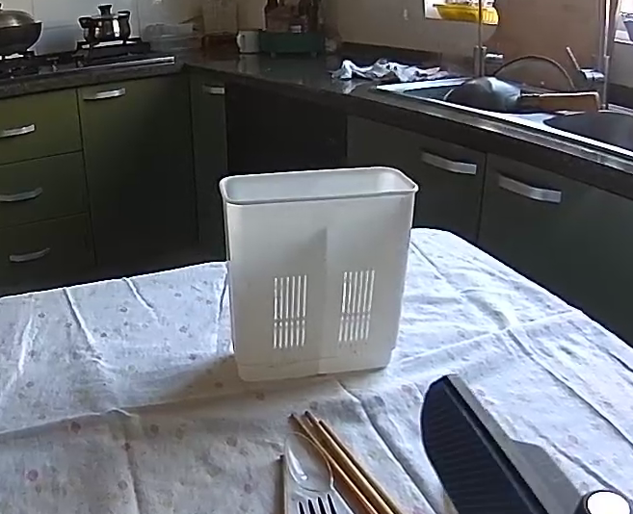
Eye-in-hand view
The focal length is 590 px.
Quick sanity check: the spot at (165, 491) more than 500 mm out from the camera? Write 1 for yes and 0 for no. -> 0
What's the depth of the spot at (112, 435) in this frame? No need to be exact. -> ~401 mm
Estimate, in the real 3D scene, the distance from the spot at (122, 33) to the spot at (165, 491). No need to be exact. -> ~2022 mm
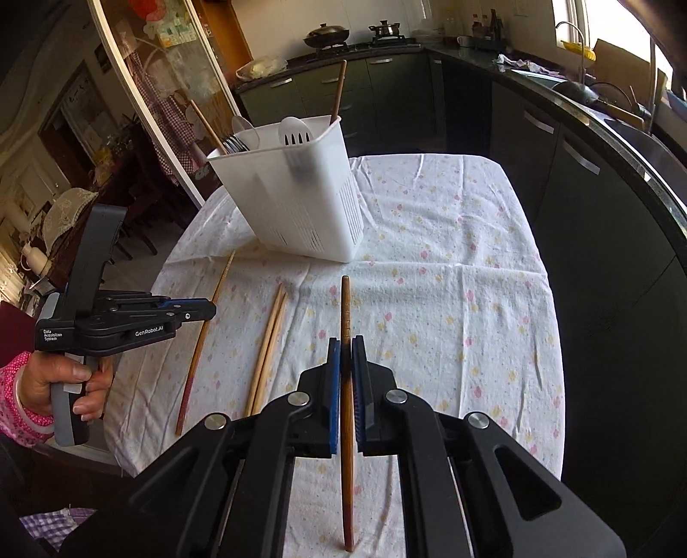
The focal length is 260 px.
Quick sanity check: the spot at (548, 173) more than 900 mm out from the camera? Write 1 for yes and 0 for no. -> 0
What's the depth of the spot at (232, 195) in this frame? No need to be exact. -> ~273 mm
Estimate, in the real 3D scene, the distance from the spot at (394, 423) to the spot at (522, 347). No need to be exact. -> ~205 mm
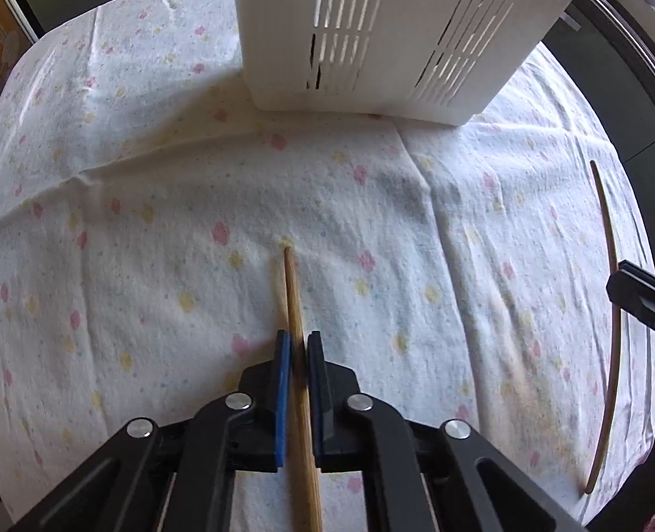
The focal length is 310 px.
Quick sanity check: the spot at (470, 245) more than 200 mm out from the camera? Write 1 for yes and 0 for no. -> 0
What's the depth of the spot at (164, 274) in this frame? No need to be exact. -> ~126 mm
Estimate, in the real 3D scene, the distance from the spot at (314, 243) to the spot at (470, 245). No need to be exact. -> ~80 mm
